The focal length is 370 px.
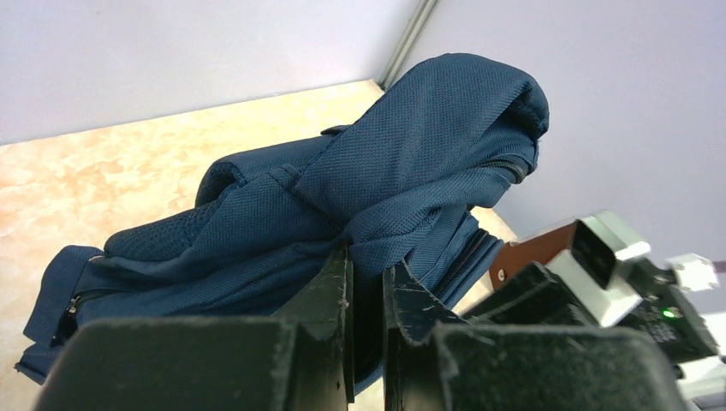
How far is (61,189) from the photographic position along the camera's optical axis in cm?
50.0

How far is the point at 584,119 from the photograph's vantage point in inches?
28.43

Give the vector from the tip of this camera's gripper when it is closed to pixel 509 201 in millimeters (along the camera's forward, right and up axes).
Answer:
(745, 341, 29)

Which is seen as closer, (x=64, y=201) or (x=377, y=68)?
(x=64, y=201)

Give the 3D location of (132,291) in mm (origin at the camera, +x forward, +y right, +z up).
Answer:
(143, -93, -34)

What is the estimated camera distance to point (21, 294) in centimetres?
41.7

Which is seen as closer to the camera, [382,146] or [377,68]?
[382,146]

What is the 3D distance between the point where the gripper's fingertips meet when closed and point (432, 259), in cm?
2.6

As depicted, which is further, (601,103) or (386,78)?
(386,78)

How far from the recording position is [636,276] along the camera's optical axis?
0.783 ft

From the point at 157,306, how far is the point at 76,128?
0.58 m

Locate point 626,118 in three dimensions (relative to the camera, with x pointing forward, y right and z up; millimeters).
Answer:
(674, 474, 160)

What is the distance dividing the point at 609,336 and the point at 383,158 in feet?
0.33

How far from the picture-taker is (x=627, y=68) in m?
0.65

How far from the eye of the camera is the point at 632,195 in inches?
27.99

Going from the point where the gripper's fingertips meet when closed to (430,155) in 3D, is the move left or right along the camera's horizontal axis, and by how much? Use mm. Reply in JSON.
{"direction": "right", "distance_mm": 21}

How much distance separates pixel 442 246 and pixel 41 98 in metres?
0.61

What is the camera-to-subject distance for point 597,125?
71.2cm

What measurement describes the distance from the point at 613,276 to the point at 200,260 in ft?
0.82

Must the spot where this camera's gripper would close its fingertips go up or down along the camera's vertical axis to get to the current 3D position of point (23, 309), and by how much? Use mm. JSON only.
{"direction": "down", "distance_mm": 97}

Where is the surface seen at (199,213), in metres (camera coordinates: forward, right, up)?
(0.144, -0.066, -0.003)

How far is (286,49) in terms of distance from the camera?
0.71 metres

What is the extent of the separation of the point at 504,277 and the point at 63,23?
762 mm

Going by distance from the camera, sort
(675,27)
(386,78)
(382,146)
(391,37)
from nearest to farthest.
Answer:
(382,146), (675,27), (391,37), (386,78)

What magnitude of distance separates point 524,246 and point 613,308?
1.451 feet

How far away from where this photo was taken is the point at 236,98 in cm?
72.6

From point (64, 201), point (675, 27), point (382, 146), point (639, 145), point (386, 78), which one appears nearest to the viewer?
point (382, 146)
